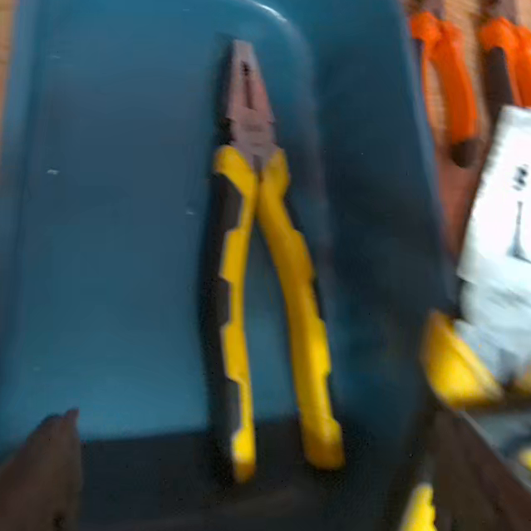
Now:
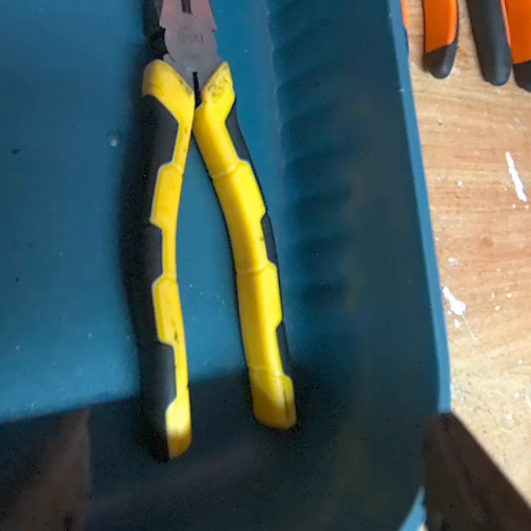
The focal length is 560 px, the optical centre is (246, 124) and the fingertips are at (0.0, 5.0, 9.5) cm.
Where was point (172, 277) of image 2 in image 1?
[238, 323]
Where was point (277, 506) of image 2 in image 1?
out of view
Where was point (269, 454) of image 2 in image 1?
[322, 490]
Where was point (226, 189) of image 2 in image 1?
[282, 253]
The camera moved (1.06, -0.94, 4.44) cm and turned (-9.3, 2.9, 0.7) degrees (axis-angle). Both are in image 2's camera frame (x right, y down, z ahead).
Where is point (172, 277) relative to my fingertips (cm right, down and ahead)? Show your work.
Match in image 1: (238, 323)
Lens distortion: small, but non-square pixels can throw off triangulation
Estimated depth: about 17.9 cm
Right of the camera: about -2.4 cm
Down from the camera: about 4.6 cm
From the fingertips = (right, down, depth) - fingertips = (-2.4, 4.6, 17.9) - (0.0, 5.0, 9.5) = (-2.4, -0.4, 8.4) cm
Is that point where the fingertips would close? no
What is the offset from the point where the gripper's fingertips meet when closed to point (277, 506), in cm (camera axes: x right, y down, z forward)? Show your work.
Match in image 1: out of view, so can't triangulate
Estimated depth: about 17.3 cm
Right of the camera: about 1.0 cm
Down from the camera: about 11.1 cm
From the fingertips = (right, down, depth) - fingertips = (1.0, 11.1, 17.3) - (0.0, 5.0, 9.5) = (1.0, 6.1, 7.8) cm
Is that point where the fingertips would close? no
